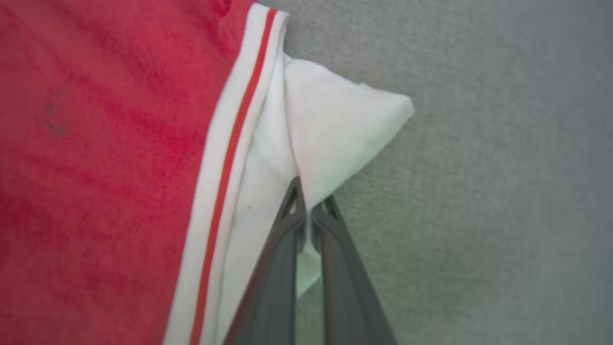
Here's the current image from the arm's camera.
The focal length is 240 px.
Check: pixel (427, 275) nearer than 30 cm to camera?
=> Yes.
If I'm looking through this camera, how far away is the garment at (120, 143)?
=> That's 9.9 cm.
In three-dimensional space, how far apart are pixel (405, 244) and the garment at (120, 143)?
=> They're about 14.7 cm apart.
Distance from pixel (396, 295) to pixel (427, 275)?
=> About 2.2 cm.
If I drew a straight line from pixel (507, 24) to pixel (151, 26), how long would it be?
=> ~21.7 cm
